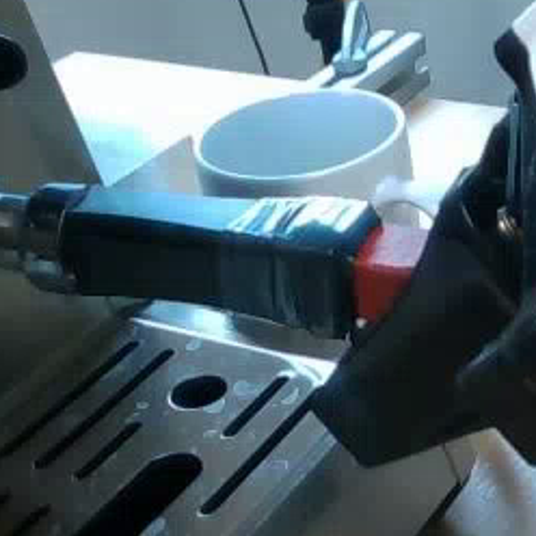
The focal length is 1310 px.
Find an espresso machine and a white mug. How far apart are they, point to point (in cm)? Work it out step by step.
Espresso machine: at (63, 528), depth ~ 37.4 cm
White mug: at (318, 143), depth ~ 52.6 cm
Difference across the image ~ 15.2 cm
Depth difference = 52.6 - 37.4 = 15.2 cm
Total distance = sqrt(difference across the image**2 + depth difference**2) = sqrt(15.2**2 + 15.2**2) = 21.5 cm
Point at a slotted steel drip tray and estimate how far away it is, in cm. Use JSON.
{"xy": [158, 491], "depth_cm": 39.4}
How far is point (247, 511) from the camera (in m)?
0.37
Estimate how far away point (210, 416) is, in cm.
41.1
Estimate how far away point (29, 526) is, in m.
0.38
